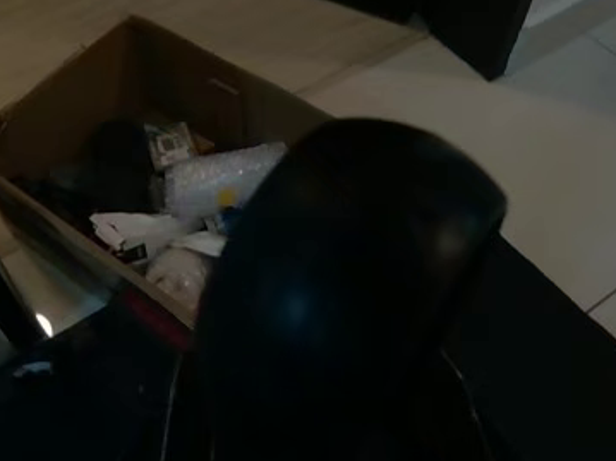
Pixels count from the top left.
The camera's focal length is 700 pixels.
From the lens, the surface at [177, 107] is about 37 in away.
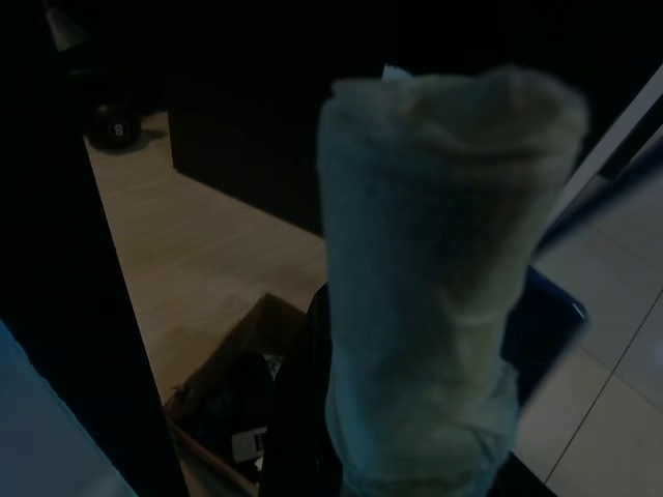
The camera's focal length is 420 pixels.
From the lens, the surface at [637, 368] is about 41 in away.
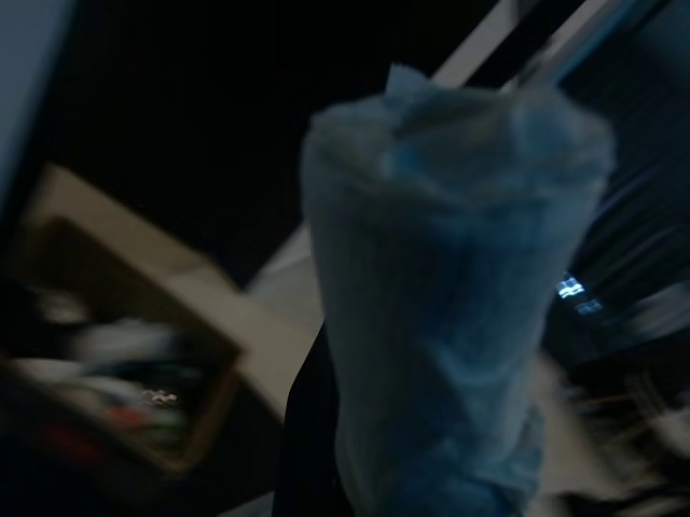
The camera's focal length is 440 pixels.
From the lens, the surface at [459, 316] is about 4 in away.
